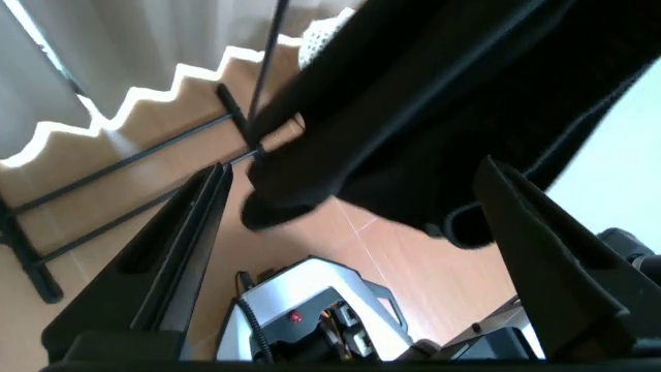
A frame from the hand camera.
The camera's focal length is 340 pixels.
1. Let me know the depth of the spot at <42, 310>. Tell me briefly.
The z-distance from the camera to the spot at <42, 310> is 960 mm.
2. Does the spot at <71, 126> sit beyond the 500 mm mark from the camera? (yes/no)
Yes
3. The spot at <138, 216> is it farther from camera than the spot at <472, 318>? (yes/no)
No
